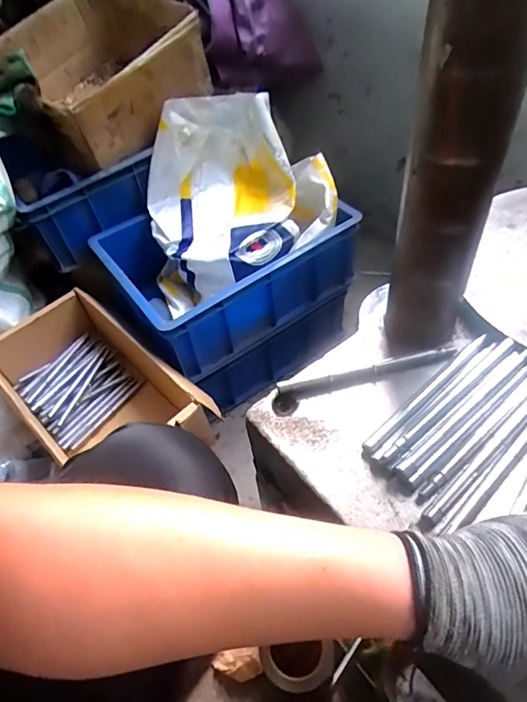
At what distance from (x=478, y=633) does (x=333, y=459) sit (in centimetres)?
17.4

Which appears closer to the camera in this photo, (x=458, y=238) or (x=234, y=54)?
(x=458, y=238)

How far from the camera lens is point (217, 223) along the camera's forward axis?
2.862 ft

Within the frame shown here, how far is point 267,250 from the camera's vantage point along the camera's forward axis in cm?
86.1

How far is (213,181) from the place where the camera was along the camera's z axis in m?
0.936

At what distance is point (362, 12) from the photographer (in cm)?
100.4

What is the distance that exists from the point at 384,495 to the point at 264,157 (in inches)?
27.97

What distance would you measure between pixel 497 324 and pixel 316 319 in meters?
0.511

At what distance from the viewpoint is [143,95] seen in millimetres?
787

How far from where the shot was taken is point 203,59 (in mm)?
905

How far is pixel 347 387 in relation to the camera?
447mm

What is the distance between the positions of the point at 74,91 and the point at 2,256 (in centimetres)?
43.5

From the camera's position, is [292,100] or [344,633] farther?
[292,100]

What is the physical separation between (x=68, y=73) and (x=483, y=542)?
3.599 feet

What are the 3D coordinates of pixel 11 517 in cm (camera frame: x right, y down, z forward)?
(-13.7, 9.1, 27.2)

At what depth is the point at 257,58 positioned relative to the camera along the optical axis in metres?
0.989

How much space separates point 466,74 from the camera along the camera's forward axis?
281 mm

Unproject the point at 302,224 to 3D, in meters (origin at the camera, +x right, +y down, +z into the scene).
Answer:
(0.069, -0.223, 0.879)

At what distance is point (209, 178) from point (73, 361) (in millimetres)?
419

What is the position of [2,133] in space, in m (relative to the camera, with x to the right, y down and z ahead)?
(-0.453, -0.378, 0.866)

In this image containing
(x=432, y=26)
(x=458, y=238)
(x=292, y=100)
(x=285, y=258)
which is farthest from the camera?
(x=292, y=100)

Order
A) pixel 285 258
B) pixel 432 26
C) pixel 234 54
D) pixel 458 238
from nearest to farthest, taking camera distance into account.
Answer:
pixel 432 26 < pixel 458 238 < pixel 285 258 < pixel 234 54

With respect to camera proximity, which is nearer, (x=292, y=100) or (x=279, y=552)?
(x=279, y=552)
